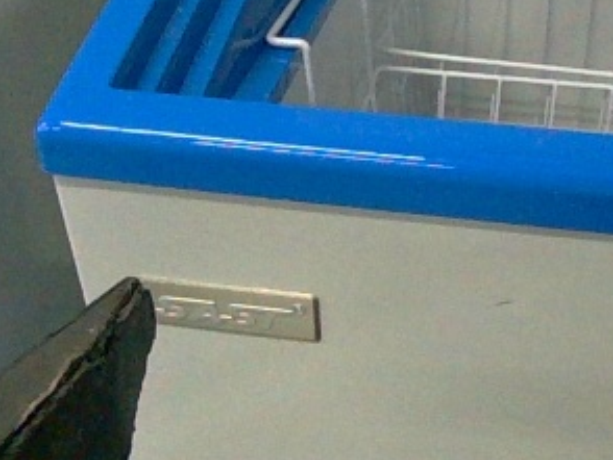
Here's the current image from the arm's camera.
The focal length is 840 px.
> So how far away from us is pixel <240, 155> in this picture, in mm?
281 mm
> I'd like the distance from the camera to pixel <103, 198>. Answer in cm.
31.1 cm
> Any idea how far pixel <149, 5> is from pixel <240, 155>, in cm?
9.6 cm
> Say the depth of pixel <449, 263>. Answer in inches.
11.5 in
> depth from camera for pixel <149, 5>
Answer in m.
0.337 m
